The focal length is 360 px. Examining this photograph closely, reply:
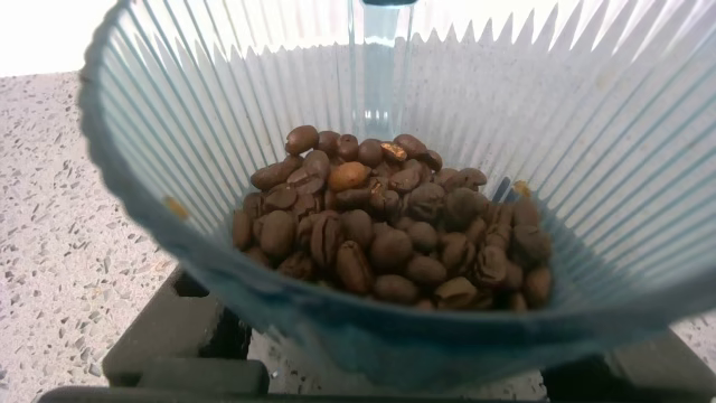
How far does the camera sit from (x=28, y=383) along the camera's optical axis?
0.120 meters

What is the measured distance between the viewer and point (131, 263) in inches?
5.73

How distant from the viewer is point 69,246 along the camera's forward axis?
5.92 inches

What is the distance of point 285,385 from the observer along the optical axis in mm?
118

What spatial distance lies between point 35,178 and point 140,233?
70 millimetres

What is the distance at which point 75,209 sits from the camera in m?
0.162

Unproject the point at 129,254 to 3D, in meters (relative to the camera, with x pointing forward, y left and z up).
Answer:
(0.148, 0.093, -0.020)

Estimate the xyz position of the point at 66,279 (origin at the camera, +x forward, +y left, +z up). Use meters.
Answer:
(0.142, 0.114, -0.029)

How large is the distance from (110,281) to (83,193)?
5.4cm

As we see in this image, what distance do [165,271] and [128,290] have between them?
0.57 inches

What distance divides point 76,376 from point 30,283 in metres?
0.048

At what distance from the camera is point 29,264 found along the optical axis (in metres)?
0.146

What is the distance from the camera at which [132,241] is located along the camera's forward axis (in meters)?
0.152

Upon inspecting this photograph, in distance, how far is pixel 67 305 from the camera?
13.6 centimetres

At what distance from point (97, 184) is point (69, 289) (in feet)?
0.177

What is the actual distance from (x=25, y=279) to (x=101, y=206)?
0.127 feet

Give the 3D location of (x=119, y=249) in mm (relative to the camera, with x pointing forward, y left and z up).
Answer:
(150, 98, -18)

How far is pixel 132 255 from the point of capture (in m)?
0.148
